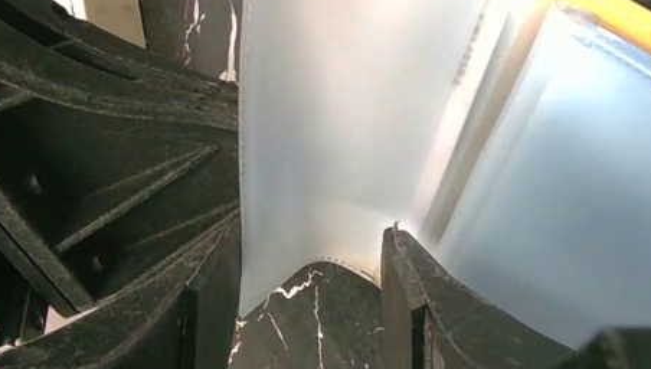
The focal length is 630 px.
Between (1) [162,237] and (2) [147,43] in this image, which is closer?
(1) [162,237]

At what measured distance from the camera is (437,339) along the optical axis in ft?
0.263

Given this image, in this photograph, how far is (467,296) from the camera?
0.098m

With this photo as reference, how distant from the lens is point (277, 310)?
24.9 cm

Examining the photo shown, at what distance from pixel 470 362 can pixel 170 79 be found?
122mm

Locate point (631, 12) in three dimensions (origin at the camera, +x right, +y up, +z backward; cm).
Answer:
(5.8, 3.3, -11.5)

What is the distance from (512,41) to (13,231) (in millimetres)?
121

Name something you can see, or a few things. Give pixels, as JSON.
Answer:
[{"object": "raised clear sleeve", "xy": [347, 90]}]

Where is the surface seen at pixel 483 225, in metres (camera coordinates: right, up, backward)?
(0.036, -0.009, -0.141)

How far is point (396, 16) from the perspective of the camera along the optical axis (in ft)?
0.443

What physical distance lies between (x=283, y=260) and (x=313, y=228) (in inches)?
0.47

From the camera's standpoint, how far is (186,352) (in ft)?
0.315

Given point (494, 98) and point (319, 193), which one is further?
point (319, 193)

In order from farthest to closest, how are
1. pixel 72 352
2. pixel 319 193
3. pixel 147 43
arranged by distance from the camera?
1. pixel 147 43
2. pixel 319 193
3. pixel 72 352

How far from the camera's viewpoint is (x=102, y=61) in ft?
0.517

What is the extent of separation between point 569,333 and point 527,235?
2.2 cm

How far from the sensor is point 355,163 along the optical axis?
154mm

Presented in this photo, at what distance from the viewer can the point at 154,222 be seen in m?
0.177
